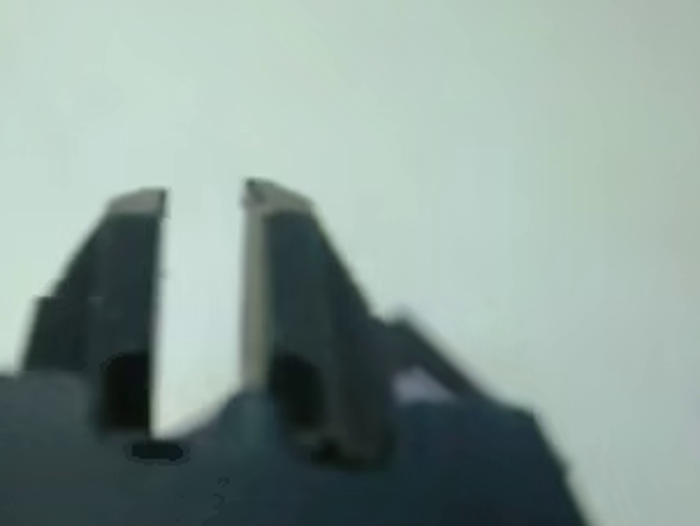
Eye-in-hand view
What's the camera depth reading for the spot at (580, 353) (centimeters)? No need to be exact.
23

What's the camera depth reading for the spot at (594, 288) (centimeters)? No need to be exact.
25

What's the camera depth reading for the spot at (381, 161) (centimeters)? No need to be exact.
28

